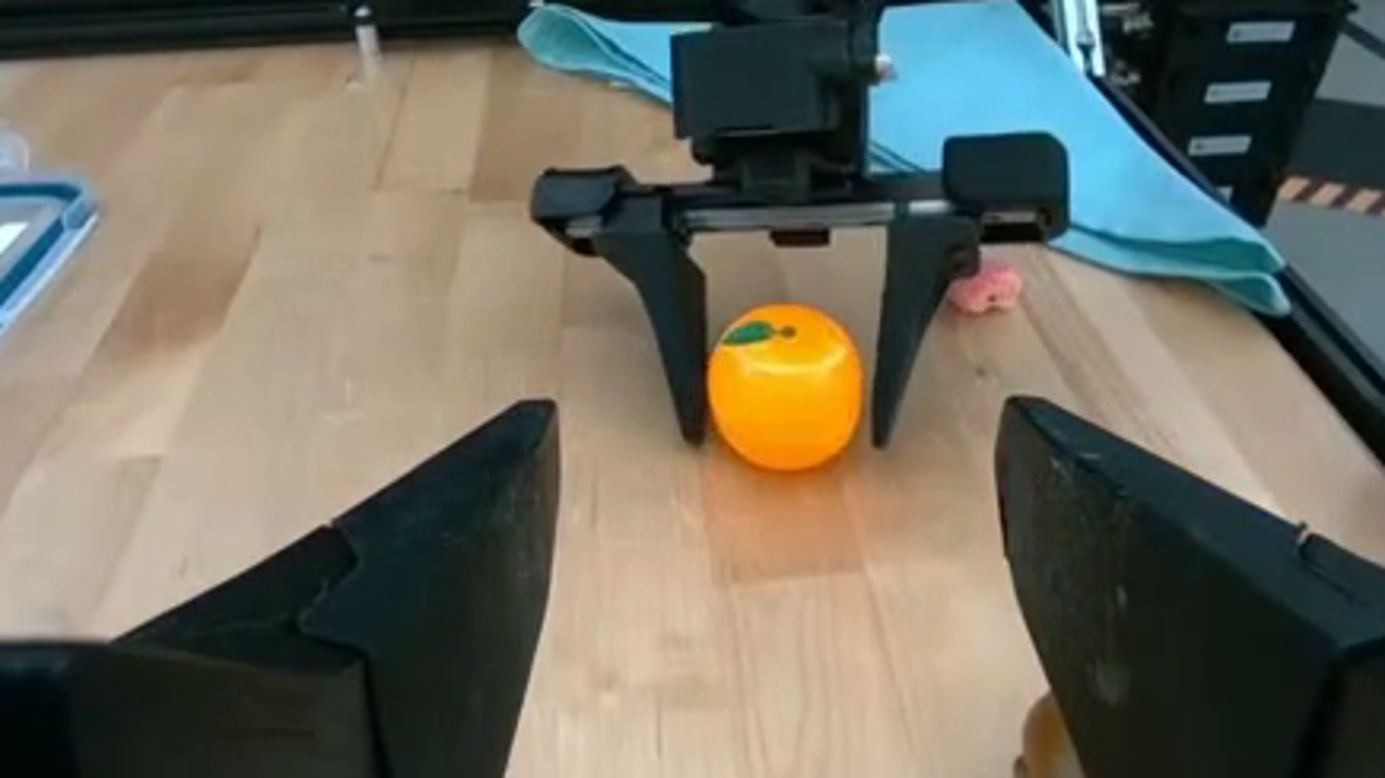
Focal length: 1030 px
the orange fruit at 786,360 width across:
5 centimetres
the orange fruit at 786,360 observed depth:
33 centimetres
